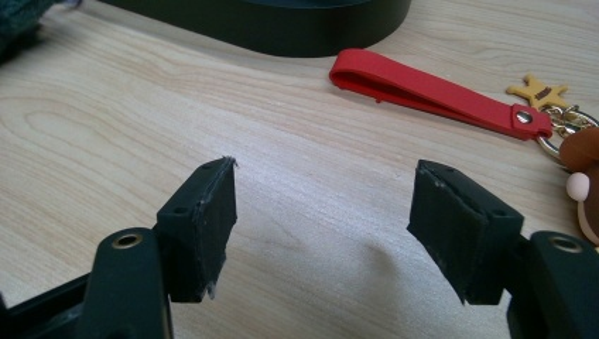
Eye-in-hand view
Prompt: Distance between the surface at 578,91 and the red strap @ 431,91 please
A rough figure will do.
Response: 90 mm.

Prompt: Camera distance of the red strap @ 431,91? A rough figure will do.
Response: 150 mm.

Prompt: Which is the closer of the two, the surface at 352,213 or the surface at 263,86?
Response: The surface at 352,213.

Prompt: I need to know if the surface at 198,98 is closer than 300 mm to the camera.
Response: Yes.

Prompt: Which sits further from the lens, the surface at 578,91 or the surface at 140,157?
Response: The surface at 578,91.

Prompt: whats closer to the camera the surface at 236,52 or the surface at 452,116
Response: The surface at 452,116.

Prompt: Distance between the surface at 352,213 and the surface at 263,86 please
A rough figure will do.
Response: 84 mm.

